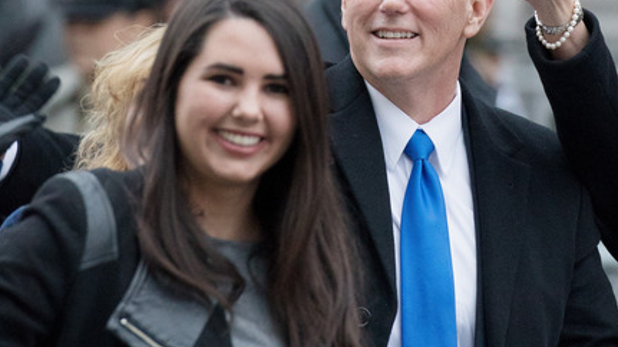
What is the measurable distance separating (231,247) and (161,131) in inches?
10.9

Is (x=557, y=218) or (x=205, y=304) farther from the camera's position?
(x=557, y=218)

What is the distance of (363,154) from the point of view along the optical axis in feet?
26.3

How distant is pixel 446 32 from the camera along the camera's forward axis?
8292 millimetres

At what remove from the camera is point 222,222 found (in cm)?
696

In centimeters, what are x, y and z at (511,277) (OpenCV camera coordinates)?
(46, 23, 800)

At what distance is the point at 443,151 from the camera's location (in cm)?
831

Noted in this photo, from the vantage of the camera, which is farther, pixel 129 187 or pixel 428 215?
pixel 428 215

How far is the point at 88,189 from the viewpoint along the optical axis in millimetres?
6623

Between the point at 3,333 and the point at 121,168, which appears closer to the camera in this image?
the point at 3,333

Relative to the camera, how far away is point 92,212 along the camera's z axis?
6572mm

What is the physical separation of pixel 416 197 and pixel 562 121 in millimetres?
419

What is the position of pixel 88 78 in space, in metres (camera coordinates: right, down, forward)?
(-0.92, -0.40, 14.85)

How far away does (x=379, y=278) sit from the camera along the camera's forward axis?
780 cm

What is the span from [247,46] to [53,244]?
0.62 metres

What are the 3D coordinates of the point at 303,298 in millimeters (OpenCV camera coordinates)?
(-11, 244, 6897)

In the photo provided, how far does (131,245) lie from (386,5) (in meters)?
1.65

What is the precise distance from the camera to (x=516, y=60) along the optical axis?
18.7 m

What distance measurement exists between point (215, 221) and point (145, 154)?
21cm

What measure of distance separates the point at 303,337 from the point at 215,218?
31cm

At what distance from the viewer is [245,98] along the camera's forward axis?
6.82 meters
